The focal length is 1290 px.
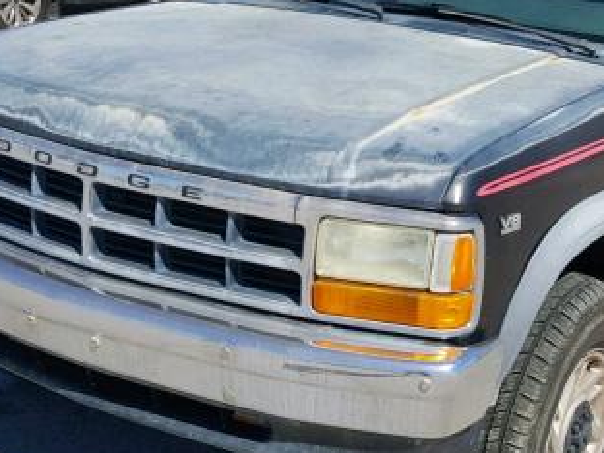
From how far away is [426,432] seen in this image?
290cm

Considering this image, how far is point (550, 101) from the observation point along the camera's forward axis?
3294 mm

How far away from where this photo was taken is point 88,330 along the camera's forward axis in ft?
10.5

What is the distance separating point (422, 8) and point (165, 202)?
1.42 metres

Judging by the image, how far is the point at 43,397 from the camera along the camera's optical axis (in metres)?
4.44

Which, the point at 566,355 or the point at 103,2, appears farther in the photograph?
the point at 103,2

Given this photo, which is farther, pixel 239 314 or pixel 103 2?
pixel 103 2

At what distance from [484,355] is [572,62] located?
1133mm

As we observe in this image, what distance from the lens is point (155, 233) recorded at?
3.10 meters

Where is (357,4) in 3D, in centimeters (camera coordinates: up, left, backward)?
(73, -18, -422)

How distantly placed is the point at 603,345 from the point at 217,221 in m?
1.17

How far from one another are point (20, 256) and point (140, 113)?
1.79ft

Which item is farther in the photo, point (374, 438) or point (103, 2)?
point (103, 2)

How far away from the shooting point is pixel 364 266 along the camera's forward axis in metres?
2.88

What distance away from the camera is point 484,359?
292cm

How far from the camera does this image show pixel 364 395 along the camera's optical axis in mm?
2890

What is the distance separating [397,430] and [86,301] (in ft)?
2.77

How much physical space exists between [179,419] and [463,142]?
99 centimetres

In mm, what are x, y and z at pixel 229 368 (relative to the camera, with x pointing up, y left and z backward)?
(-326, 166, -2985)

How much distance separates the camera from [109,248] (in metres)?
3.23

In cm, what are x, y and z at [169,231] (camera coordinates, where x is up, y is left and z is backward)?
(-1, 32, -309)
